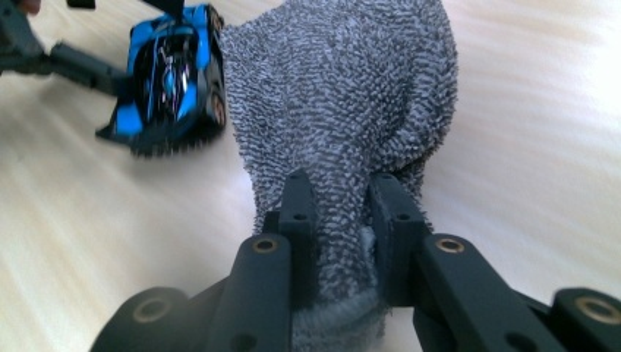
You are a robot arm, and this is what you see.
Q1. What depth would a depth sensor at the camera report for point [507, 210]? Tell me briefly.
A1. 5.9 inches.

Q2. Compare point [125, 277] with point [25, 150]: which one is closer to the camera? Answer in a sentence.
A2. That would be point [125, 277].

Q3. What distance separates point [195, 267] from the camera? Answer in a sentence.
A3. That's 6.6 inches.

